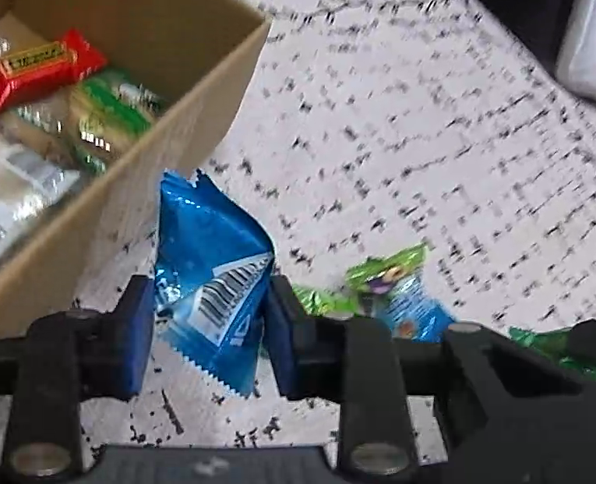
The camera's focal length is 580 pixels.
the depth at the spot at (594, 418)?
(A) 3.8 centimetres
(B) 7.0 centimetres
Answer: B
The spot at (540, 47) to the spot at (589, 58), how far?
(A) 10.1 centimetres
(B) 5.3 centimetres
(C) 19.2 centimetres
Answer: B
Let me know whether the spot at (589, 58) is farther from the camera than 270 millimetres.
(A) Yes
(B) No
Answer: A
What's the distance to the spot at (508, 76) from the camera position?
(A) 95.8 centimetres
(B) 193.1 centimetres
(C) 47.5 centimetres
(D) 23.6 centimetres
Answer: C
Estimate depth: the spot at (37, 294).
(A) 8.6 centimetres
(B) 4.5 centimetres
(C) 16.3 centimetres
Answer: C
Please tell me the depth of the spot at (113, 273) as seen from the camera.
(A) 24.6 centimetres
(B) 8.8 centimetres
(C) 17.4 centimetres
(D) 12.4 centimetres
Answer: A
